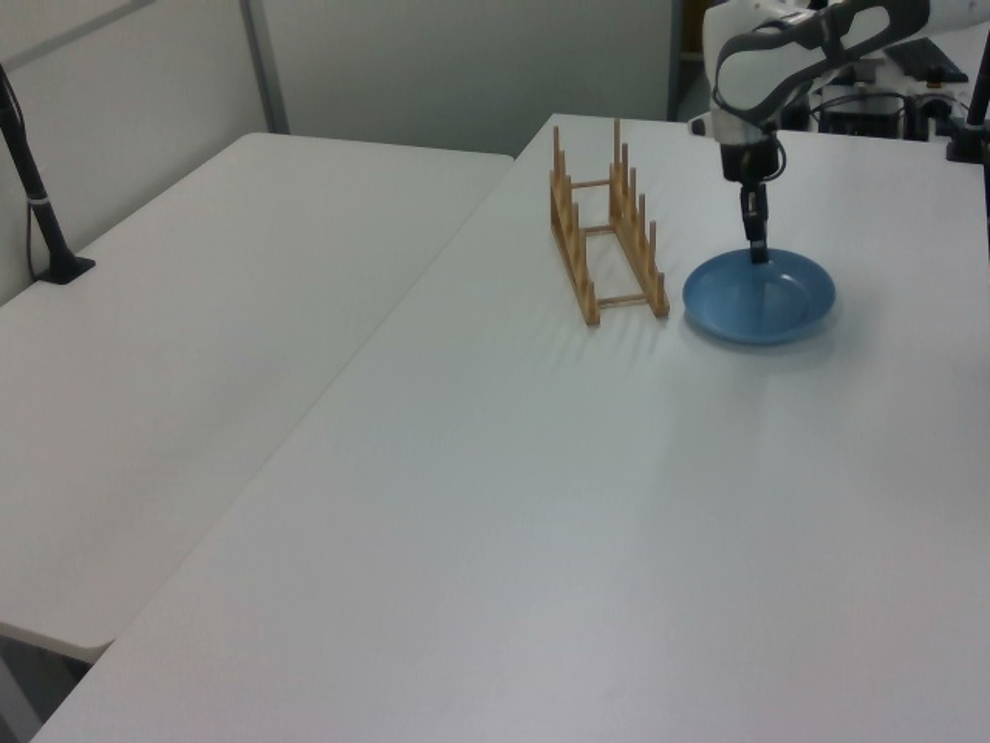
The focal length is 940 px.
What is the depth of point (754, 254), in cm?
134.7
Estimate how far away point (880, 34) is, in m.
0.99
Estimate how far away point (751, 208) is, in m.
1.27
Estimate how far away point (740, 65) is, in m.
1.09
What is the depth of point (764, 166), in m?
1.26
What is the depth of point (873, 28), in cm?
98.9
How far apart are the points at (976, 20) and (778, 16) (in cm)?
24.7
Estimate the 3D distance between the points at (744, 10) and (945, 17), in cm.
27.0
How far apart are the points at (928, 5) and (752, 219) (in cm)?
36.6
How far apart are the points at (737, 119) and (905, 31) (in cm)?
27.8
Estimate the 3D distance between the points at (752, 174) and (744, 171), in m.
0.01
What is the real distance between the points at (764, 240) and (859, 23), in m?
0.38
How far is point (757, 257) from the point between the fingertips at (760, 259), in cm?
1.9
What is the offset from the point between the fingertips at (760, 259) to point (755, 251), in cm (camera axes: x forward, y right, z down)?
-2.1, -1.2, -0.9
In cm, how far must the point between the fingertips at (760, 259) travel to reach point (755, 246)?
3.1
